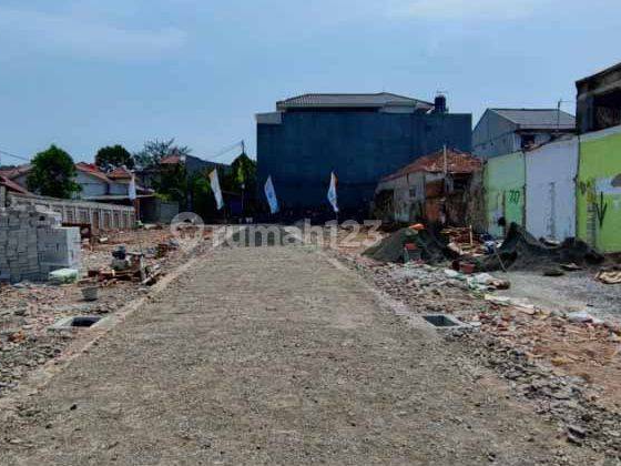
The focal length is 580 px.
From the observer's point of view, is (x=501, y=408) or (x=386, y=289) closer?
(x=501, y=408)

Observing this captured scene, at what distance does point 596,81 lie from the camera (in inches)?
830

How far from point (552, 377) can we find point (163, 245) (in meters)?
16.9

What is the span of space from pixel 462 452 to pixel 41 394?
330cm

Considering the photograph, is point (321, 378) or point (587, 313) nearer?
point (321, 378)

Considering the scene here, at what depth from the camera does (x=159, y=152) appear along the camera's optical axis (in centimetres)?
7303

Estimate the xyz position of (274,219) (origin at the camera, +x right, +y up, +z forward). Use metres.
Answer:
(-2.96, 1.14, 47.19)

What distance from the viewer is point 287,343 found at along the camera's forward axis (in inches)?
248

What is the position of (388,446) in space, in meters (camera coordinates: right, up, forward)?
(0.49, -1.34, 3.68)

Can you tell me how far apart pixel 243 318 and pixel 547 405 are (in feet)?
13.8

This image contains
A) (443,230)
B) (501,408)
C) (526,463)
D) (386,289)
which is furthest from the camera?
(443,230)

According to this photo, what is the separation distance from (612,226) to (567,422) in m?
13.1

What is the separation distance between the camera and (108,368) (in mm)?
5345

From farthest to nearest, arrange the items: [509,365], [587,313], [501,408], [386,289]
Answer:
[386,289], [587,313], [509,365], [501,408]

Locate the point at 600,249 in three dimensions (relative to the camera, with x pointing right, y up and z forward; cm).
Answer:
(781, -43, 1611)

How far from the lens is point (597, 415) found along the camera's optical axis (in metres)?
4.21

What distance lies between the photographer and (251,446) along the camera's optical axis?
11.9 feet

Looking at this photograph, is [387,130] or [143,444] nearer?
[143,444]

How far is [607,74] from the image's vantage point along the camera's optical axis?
20391mm

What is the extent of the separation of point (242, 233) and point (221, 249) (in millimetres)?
10018

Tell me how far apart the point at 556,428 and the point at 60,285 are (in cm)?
1030

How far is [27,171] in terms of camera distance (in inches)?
1976

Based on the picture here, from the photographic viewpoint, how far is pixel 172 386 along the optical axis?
478cm
